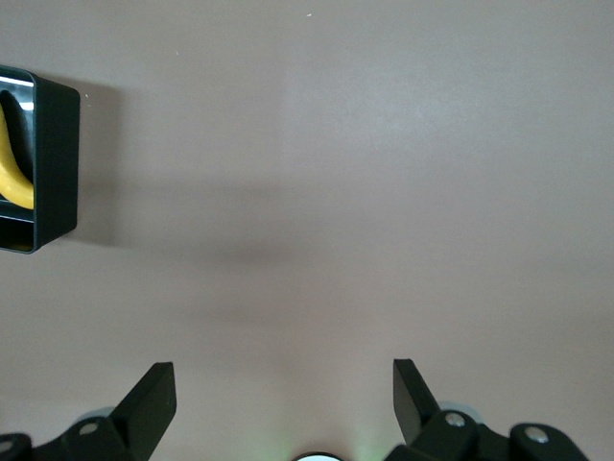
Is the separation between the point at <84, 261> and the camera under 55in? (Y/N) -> Y
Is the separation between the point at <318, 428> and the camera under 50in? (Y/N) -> Y
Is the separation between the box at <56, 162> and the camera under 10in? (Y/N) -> N
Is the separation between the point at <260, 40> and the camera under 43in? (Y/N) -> Y
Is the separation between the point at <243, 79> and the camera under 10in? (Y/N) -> N
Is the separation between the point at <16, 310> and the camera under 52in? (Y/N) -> Y
